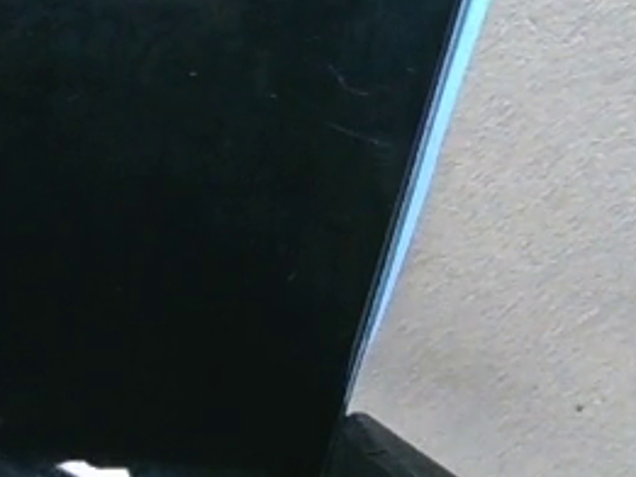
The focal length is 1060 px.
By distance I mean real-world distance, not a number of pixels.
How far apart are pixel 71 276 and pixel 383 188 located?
4.0 centimetres

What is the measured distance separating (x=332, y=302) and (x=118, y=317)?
28 millimetres

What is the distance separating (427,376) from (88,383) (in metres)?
0.054

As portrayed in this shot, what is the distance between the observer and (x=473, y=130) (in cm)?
15.1

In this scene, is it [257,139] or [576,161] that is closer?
[257,139]

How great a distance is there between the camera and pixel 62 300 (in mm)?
133

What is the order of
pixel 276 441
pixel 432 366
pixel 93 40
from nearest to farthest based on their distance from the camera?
1. pixel 93 40
2. pixel 276 441
3. pixel 432 366

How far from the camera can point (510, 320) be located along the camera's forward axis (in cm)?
16.3

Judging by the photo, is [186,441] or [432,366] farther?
[432,366]

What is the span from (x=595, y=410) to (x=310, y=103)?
7.3 centimetres

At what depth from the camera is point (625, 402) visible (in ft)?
0.561

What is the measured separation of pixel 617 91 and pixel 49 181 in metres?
0.075

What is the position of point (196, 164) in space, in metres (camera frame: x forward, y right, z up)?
(0.130, -0.015, 0.009)

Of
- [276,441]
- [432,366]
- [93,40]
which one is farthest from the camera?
[432,366]

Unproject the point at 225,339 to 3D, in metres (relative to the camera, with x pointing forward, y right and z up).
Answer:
(0.138, -0.012, -0.013)

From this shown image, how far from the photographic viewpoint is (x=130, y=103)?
0.126m

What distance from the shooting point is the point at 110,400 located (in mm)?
138

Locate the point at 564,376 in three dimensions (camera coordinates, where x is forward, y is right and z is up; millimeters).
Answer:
(168, 36, -21)

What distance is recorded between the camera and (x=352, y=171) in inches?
5.27

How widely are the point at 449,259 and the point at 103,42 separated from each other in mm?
61

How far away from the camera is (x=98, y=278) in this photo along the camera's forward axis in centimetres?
13.3

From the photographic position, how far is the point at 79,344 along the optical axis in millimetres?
135

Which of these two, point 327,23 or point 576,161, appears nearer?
point 327,23
